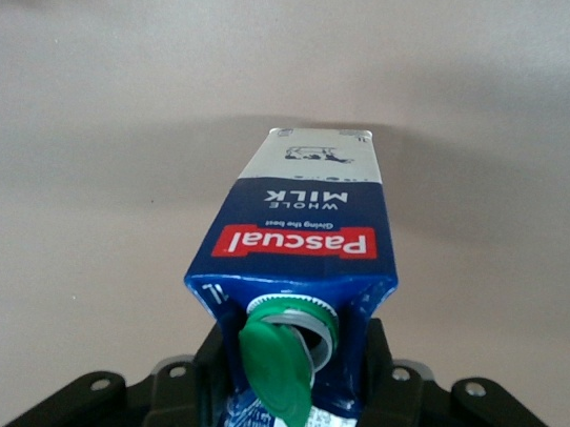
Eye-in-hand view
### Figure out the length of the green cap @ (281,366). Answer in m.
Based on the photo, the length of the green cap @ (281,366) is estimated at 0.035 meters.

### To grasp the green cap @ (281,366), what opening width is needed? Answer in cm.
A grasp on the green cap @ (281,366) requires a jaw opening of about 2.4 centimeters.

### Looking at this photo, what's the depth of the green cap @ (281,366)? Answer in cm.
Looking through the camera, the green cap @ (281,366) is about 11.8 centimeters away.

